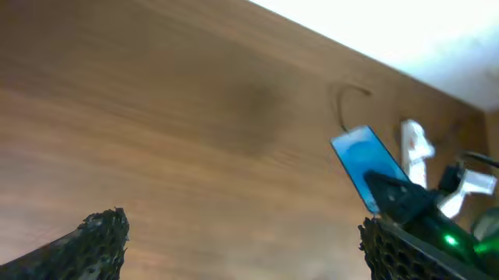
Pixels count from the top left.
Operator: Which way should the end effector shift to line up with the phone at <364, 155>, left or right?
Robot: right
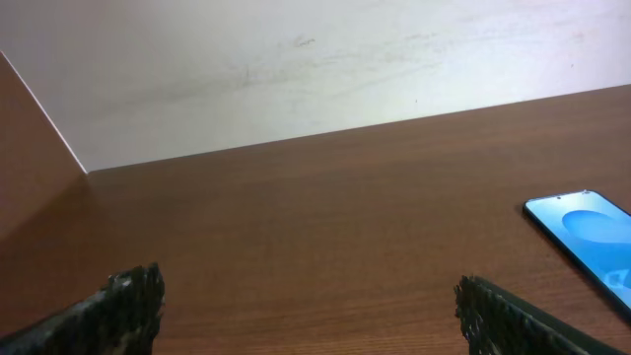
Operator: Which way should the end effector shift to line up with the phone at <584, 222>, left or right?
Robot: right
